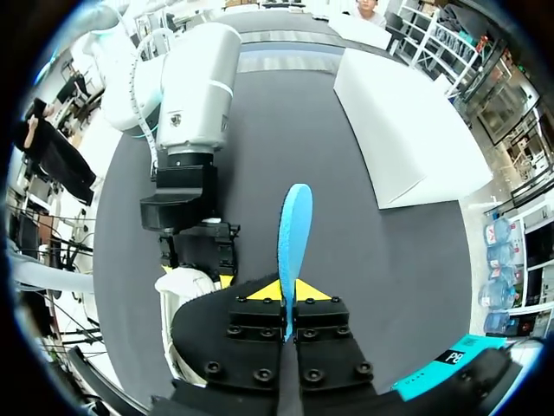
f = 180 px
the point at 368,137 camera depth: 31 cm
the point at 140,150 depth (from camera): 33 cm
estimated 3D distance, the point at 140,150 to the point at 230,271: 40 cm
